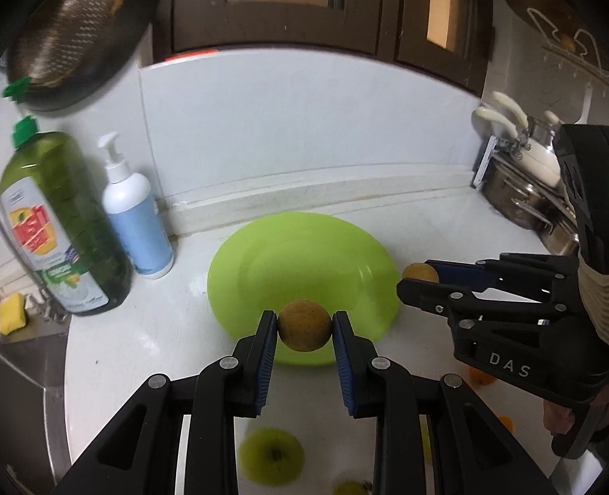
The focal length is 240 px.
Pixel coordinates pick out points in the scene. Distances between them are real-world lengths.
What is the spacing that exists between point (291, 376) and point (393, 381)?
0.162 m

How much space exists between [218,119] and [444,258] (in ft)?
1.236

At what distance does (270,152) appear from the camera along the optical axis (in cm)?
32.5

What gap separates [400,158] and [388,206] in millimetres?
101

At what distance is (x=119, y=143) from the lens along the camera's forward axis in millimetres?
218

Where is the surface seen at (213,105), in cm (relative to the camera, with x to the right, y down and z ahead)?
(-11.2, -17.6, 24.9)

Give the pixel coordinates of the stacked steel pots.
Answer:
[516, 194]

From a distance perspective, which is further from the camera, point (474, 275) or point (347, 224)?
point (347, 224)

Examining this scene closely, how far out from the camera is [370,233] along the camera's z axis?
1.188 ft

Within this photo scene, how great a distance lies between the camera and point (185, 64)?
0.645 ft

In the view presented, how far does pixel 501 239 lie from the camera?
38.8 centimetres

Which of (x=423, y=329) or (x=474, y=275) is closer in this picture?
(x=474, y=275)

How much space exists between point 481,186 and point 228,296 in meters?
0.681

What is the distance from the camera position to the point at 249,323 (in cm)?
22.6

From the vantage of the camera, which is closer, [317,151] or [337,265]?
[337,265]

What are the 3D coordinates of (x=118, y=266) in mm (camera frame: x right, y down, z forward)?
(-227, 21, 231)

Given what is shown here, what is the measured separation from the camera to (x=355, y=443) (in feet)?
0.503

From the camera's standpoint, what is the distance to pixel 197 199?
32.3cm
